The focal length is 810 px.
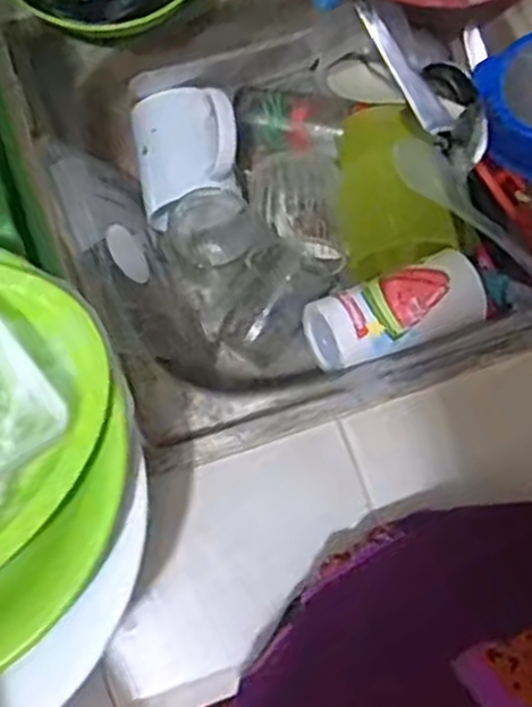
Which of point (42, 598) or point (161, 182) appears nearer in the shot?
point (42, 598)

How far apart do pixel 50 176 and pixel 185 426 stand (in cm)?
21.1

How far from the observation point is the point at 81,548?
41.4cm

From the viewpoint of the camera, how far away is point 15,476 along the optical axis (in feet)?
1.292

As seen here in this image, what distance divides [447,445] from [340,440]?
0.074m

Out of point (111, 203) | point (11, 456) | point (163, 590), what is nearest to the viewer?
point (11, 456)

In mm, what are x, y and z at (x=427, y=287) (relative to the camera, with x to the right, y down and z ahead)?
(125, -52, 631)

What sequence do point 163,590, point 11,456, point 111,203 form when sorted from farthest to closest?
point 111,203, point 163,590, point 11,456

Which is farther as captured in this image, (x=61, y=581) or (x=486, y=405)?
(x=486, y=405)

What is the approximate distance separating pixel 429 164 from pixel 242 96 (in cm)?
18.1

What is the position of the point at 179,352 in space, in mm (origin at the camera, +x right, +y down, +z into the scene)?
(-73, -1, 693)

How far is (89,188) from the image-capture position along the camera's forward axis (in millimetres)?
608

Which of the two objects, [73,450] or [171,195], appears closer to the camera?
[73,450]

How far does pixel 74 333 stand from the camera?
16.35 inches

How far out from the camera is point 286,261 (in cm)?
68.8

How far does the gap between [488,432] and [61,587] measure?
12.42 inches

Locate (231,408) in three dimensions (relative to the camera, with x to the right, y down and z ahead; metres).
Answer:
(-0.024, 0.039, 0.588)

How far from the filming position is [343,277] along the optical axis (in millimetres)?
713

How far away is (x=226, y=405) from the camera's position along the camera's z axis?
58.8cm

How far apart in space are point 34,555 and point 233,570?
0.192 metres

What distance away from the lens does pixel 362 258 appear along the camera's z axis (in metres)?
0.672

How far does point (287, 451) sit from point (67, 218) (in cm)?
23.2

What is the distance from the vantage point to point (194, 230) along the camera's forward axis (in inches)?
26.29
